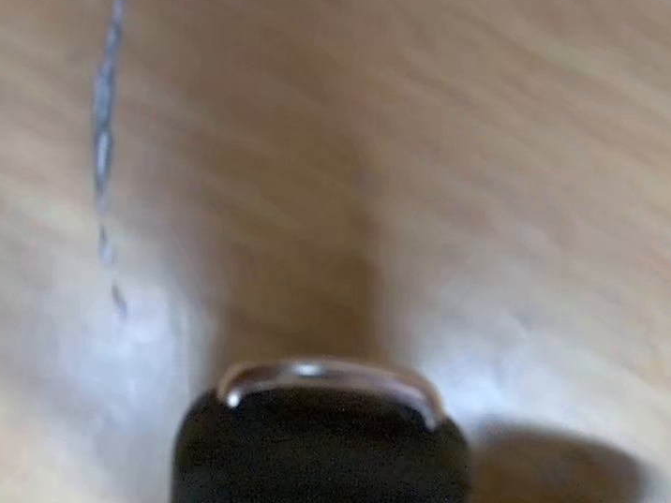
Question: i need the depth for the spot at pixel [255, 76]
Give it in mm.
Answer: Roughly 73mm.

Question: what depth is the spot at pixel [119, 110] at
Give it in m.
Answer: Maybe 0.073m.

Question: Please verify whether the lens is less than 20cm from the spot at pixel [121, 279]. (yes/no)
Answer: Yes.

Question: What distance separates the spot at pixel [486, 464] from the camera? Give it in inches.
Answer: Roughly 3.9in from the viewpoint.

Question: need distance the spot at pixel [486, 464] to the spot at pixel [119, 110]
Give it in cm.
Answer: roughly 7.2cm

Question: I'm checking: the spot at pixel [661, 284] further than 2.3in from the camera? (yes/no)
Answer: Yes.

